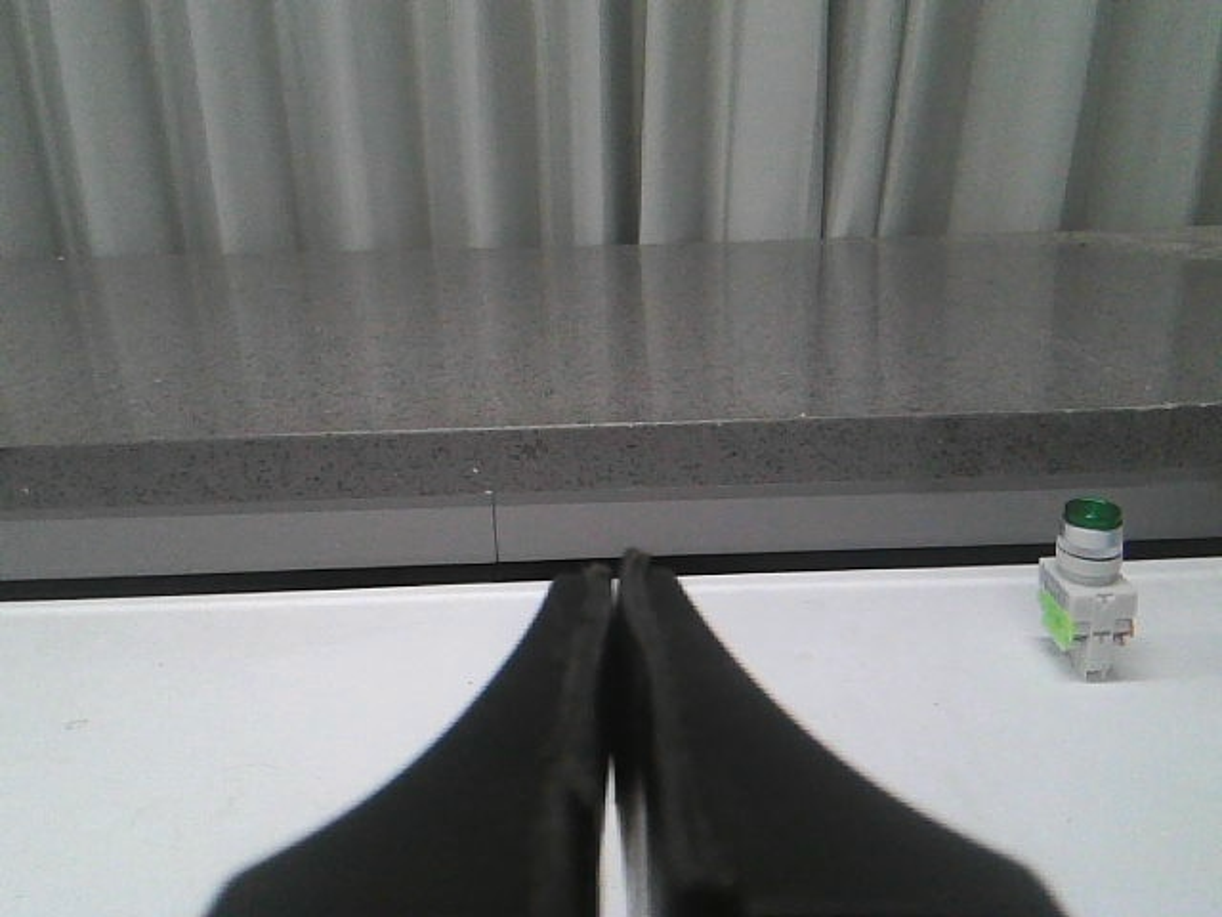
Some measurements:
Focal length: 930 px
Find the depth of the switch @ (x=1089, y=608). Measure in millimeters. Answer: Maybe 425 millimeters.
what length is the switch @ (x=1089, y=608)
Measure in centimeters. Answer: I'd guess 8.5 centimeters.
